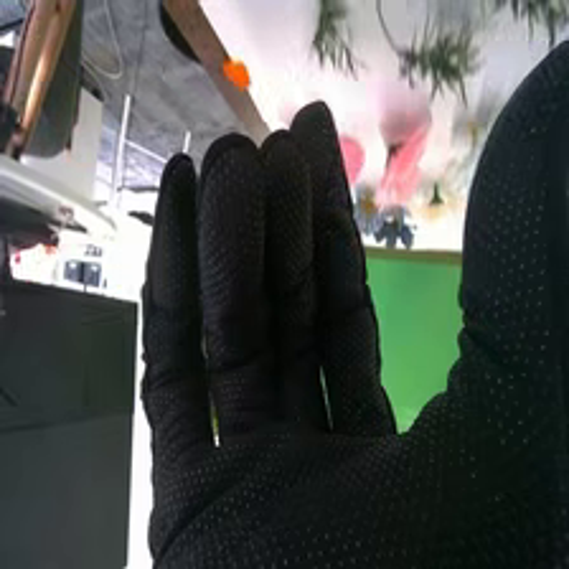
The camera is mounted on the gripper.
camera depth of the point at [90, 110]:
182.3 cm
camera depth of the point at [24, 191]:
46.9 cm
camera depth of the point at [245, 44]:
17.7 cm
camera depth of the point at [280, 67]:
18.5 cm
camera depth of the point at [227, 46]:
18.0 cm
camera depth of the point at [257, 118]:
23.1 cm
